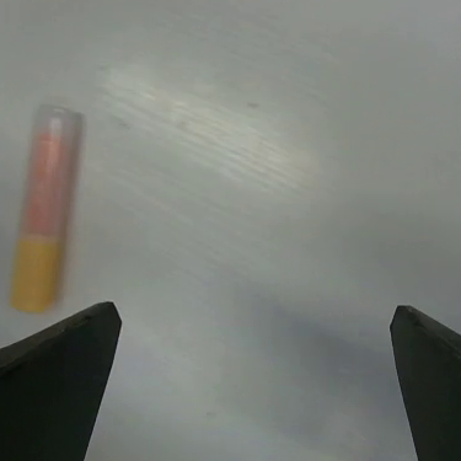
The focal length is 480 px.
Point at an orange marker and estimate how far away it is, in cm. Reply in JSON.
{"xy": [57, 126], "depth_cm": 26.9}
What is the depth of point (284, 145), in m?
0.259
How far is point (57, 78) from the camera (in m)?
0.269
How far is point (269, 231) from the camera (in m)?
0.265
